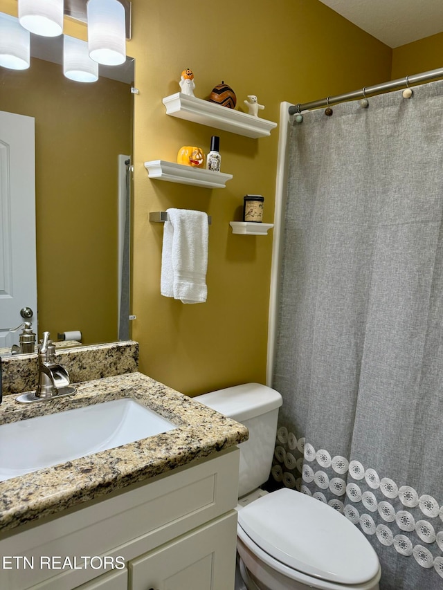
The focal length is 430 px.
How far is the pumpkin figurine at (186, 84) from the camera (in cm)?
138.9
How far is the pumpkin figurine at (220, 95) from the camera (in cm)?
149.3
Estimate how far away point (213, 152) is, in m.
1.481
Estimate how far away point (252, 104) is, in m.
1.621
